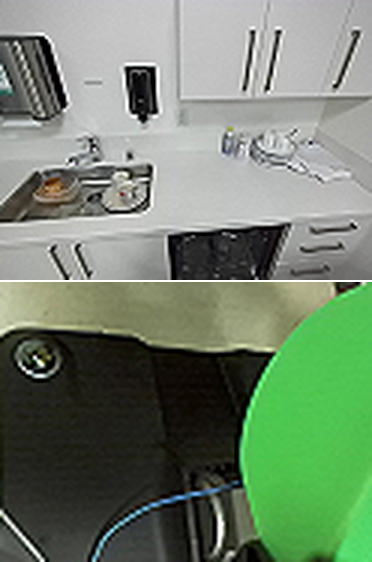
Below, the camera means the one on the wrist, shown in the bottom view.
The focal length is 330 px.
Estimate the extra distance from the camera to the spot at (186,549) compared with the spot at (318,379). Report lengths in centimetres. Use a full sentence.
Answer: In this image, the spot at (186,549) is behind the spot at (318,379) by roughly 32.3 cm.
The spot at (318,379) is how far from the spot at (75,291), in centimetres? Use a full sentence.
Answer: The distance of the spot at (75,291) from the spot at (318,379) is about 84.0 cm.
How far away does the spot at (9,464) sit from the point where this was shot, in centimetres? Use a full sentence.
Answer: The distance between the lens and the spot at (9,464) is 41.4 cm.
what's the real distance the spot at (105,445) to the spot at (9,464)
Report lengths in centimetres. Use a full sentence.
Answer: Between the spot at (105,445) and the spot at (9,464), the distance is 11.3 cm.
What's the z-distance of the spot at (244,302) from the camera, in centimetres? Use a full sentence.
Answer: The camera sees the spot at (244,302) at a depth of 109.4 cm.
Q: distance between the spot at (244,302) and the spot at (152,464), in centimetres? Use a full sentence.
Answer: A straight line from the spot at (244,302) to the spot at (152,464) would be 80.9 cm long.
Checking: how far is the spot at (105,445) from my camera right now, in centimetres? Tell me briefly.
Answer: The spot at (105,445) sits 46.4 cm from the camera.
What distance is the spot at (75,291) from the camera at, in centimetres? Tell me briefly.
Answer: The spot at (75,291) is at a depth of 83.4 cm.
